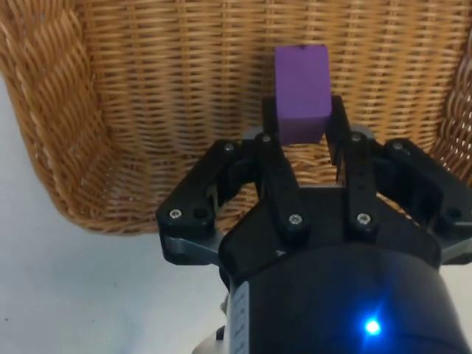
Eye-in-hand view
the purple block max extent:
5 centimetres.
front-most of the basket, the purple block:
The purple block.
